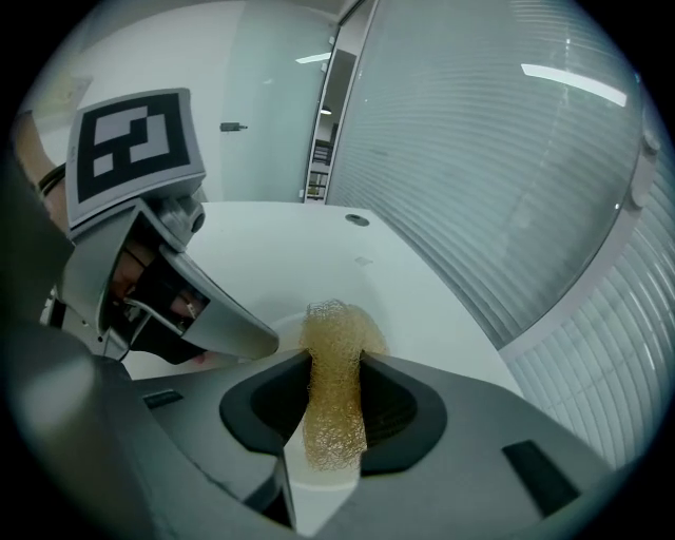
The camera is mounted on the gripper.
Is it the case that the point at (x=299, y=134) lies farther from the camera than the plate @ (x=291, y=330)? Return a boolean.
True
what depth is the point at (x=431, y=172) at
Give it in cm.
It's roughly 34.3 centimeters from the lens.
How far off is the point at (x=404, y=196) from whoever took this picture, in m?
I'd say 0.443 meters.
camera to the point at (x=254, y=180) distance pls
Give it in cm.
Maybe 143.5 centimeters.
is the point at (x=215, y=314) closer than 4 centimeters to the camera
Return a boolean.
False
